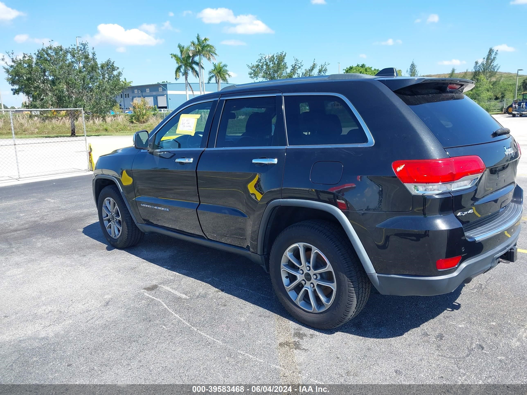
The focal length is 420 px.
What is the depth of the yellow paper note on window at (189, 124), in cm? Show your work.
Endpoints: (190, 113), (184, 134)
True size: about 23.3 cm
Size in pixels = sqrt((190 - 184)^2 + (134 - 113)^2) = 22 px
Depth = focal length * true size / size in pixels = 420 * 23.3 / 22 = 444.8 cm
